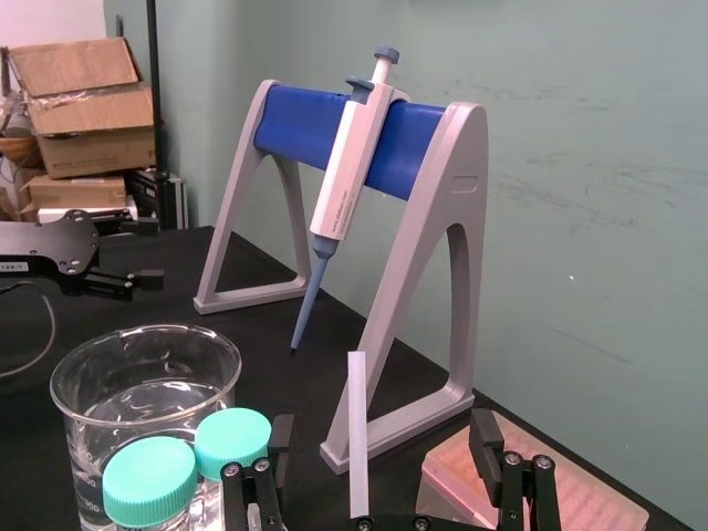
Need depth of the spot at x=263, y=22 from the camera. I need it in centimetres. 110.2 centimetres
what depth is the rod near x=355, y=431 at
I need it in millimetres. 160 millimetres
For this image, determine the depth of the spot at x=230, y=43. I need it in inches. 49.1 inches
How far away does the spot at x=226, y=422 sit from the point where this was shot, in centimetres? 20.0 centimetres
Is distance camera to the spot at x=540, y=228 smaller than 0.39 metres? no
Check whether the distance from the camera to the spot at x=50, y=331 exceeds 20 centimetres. yes
